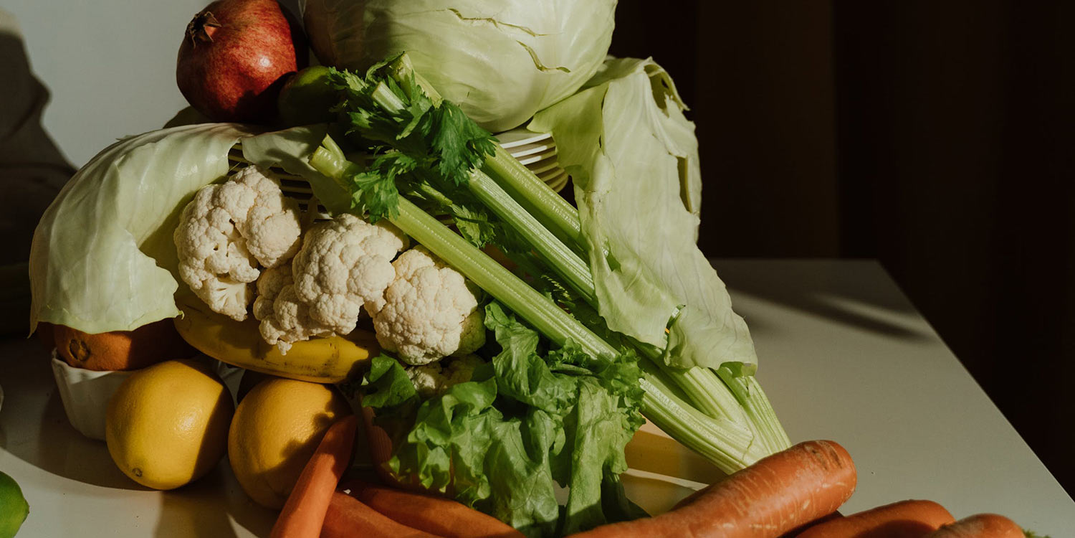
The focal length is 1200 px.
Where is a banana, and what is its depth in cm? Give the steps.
Location: (269, 356)
Edge pixels: (176, 328), (368, 365)
Span in the image = √((368 − 176)² + (365 − 328)²) = 196 px
True span ≈ 11.3 cm
Distance from the camera = focal length × true span ÷ span in the image = 1200 × 11.3 ÷ 196 = 69.2 cm
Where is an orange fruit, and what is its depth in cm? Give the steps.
Location: (120, 346)
Edge pixels: (56, 348), (193, 348)
Span in the image = 193 − 56 = 137 px
True span ≈ 8.3 cm
Distance from the camera = focal length × true span ÷ span in the image = 1200 × 8.3 ÷ 137 = 72.7 cm
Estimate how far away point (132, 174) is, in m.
0.693
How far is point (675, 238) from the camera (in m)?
0.733
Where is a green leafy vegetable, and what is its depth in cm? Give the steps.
Location: (569, 336)
Edge pixels: (343, 74), (724, 468)
Span in the image = √((724 − 343)² + (468 − 74)²) = 548 px
True span ≈ 31.0 cm
Distance from the camera = focal length × true span ÷ span in the image = 1200 × 31.0 ÷ 548 = 67.9 cm
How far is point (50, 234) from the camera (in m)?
0.697
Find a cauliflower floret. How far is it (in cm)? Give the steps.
Location: (234, 238)
Edge pixels: (201, 299), (269, 178)
Span in the image = √((269 − 201)² + (299 − 178)²) = 139 px
True span ≈ 7.9 cm
Distance from the camera = focal length × true span ÷ span in the image = 1200 × 7.9 ÷ 139 = 68.2 cm
